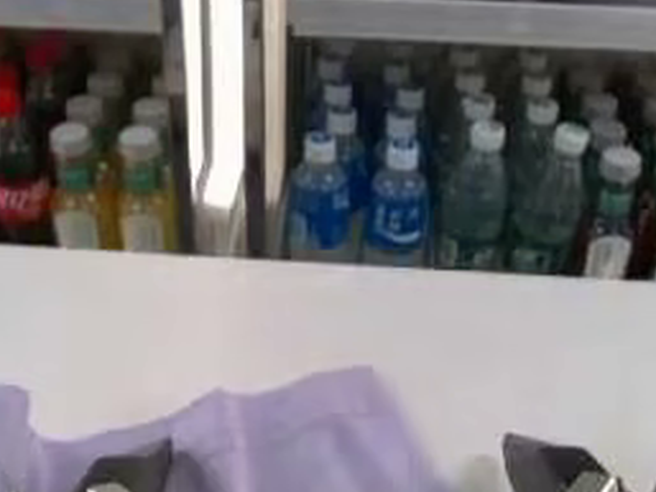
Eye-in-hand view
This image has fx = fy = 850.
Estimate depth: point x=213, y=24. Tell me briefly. I'd say 66.9 centimeters.
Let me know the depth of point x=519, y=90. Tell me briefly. The depth is 94.5 centimeters.
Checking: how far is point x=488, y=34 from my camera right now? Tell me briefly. Around 76.2 centimeters.
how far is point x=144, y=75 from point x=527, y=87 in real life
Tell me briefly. About 43.6 centimeters.
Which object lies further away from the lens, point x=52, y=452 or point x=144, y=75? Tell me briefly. It's point x=144, y=75.
